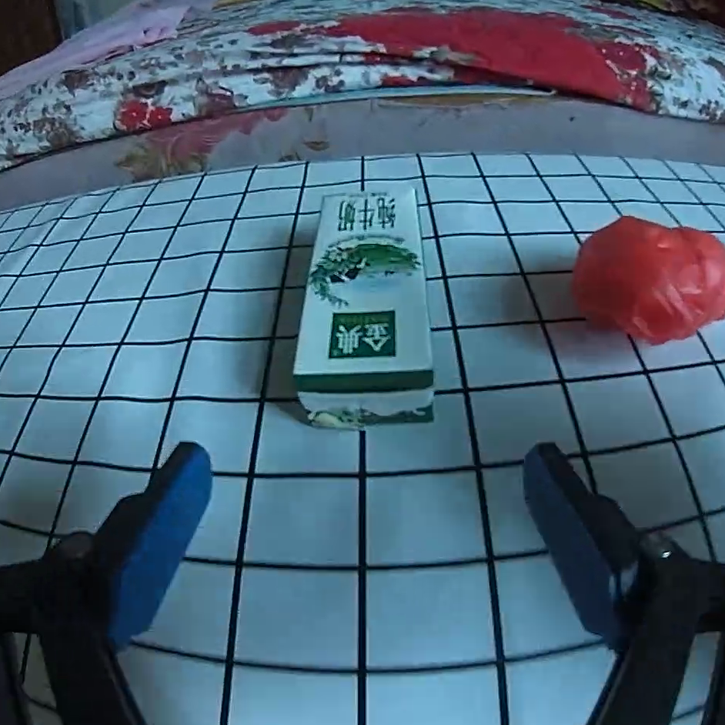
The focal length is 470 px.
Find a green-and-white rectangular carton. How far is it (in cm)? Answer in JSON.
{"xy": [365, 329], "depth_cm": 18.2}
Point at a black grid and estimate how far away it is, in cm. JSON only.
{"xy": [365, 596], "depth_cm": 14.2}
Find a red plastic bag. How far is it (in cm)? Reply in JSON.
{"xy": [647, 281], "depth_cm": 17.5}
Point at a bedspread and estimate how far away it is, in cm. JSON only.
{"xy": [297, 48], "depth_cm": 38.0}
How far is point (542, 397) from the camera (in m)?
0.193
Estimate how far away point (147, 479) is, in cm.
17.9
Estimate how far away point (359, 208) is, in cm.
24.0
